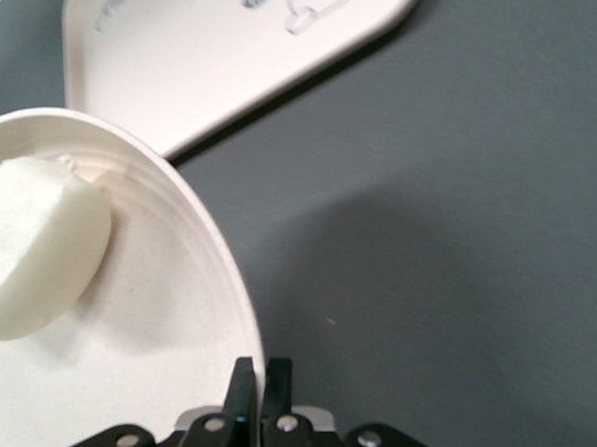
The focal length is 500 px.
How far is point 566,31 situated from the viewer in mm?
207

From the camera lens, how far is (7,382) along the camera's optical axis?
213 millimetres

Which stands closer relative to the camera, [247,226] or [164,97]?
[247,226]

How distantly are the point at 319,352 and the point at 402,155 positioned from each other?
0.354 feet

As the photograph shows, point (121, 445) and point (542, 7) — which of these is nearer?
point (121, 445)

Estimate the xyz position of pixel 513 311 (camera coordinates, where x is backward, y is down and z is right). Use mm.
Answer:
(-205, 36, 88)

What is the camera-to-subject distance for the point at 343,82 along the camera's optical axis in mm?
268

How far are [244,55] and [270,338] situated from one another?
17.6cm

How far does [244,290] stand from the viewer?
0.144m

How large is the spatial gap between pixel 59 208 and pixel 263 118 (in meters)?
0.154

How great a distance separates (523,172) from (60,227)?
0.603ft

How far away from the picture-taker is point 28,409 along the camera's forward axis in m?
0.209

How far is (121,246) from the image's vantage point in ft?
0.628

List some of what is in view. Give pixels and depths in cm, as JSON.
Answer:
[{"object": "bun", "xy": [21, 251], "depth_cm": 16.5}]

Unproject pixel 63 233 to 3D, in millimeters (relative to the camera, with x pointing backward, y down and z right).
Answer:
(-173, 4, -83)

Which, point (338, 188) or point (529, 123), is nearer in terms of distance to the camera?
point (529, 123)

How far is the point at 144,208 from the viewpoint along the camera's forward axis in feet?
0.604

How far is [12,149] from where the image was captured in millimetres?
190
